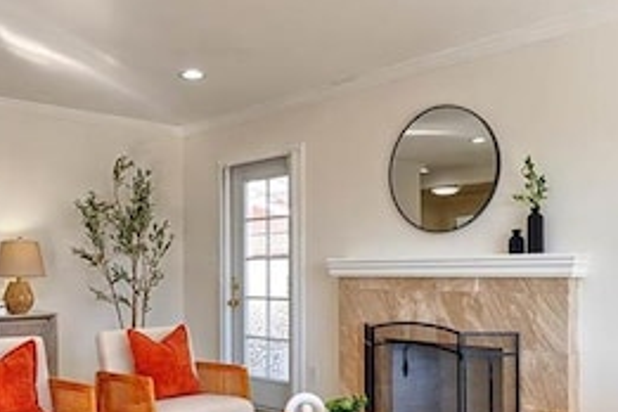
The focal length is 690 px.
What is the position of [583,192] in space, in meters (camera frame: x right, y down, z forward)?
(1.43, -0.05, 3.68)

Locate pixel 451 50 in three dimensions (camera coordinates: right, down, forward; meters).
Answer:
(0.83, -0.90, 4.23)

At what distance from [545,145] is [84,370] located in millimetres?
3926

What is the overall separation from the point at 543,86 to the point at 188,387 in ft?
8.55

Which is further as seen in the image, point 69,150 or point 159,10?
point 69,150

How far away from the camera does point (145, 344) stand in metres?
3.92

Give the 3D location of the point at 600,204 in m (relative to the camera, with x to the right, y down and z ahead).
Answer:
(1.49, 0.01, 3.61)

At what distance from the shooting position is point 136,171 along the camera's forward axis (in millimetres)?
5930

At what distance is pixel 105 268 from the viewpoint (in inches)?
223

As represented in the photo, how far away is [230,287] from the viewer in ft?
18.7

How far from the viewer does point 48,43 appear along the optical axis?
398cm

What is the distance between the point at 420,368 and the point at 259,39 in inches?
87.5

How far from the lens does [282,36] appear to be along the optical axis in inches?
155

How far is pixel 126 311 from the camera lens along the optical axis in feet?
19.1

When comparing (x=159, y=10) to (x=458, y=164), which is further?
(x=458, y=164)

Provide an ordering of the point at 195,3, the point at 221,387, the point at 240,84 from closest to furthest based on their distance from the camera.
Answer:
the point at 195,3
the point at 221,387
the point at 240,84

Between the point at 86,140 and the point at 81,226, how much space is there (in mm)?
698

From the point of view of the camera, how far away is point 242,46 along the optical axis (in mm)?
4082

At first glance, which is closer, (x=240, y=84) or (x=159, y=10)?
(x=159, y=10)

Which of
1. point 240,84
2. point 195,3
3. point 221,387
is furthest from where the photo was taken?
point 240,84

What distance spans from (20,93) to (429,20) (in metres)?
3.05

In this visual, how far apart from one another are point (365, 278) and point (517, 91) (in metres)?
1.48

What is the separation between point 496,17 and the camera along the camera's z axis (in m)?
3.74
